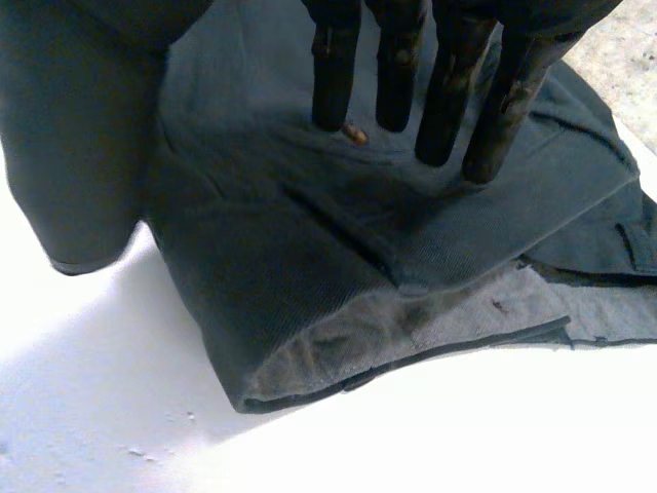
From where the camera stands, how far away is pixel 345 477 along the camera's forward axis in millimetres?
131

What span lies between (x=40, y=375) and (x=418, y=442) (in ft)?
0.412

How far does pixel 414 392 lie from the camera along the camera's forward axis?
161mm

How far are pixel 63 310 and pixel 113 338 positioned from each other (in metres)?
0.017

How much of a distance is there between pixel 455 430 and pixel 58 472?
0.135 metres

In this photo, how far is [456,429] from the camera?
16.1 cm

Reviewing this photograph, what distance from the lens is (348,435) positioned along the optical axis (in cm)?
13.9

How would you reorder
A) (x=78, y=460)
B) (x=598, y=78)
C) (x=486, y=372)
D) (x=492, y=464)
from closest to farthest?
(x=78, y=460)
(x=492, y=464)
(x=486, y=372)
(x=598, y=78)

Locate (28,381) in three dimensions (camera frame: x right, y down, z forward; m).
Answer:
(-0.079, 0.037, 0.107)

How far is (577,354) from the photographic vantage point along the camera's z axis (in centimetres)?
22.7

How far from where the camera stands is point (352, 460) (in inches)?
5.31

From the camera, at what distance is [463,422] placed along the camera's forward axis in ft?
0.540

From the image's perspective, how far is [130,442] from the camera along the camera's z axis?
0.359ft

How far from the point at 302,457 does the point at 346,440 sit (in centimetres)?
1.8

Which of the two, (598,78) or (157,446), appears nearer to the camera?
(157,446)

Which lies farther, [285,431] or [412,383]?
[412,383]

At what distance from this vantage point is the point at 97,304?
124mm

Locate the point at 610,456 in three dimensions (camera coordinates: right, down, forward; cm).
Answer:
(13.8, 10.3, 19.3)

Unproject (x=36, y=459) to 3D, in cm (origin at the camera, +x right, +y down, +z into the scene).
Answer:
(-7.1, 5.3, 9.9)

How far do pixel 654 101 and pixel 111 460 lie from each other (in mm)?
756

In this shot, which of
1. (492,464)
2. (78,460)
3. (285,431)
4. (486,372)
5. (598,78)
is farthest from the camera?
(598,78)

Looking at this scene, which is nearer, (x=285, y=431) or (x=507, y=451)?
(x=285, y=431)

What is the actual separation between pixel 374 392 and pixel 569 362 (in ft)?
0.437
